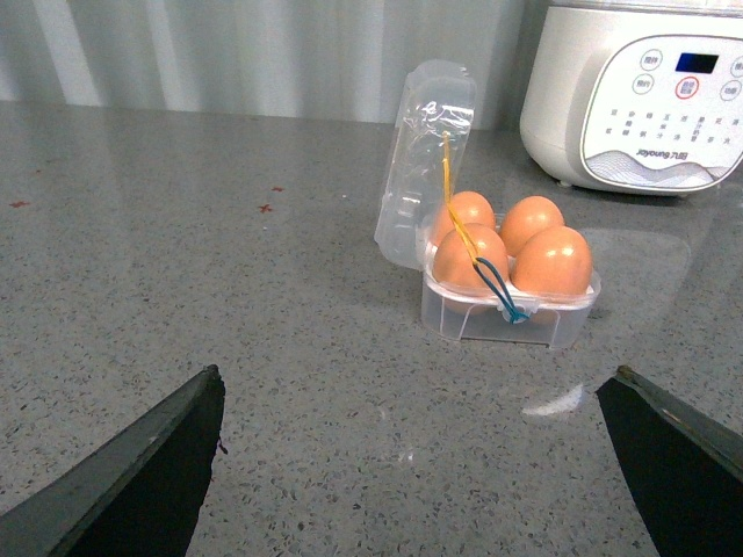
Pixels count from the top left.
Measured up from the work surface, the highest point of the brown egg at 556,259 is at 0.062 metres.
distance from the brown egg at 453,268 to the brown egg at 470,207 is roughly 0.054 metres
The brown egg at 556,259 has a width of 0.042 metres.
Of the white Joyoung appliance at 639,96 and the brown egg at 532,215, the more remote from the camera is the white Joyoung appliance.
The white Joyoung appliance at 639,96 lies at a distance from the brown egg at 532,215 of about 0.220 metres.
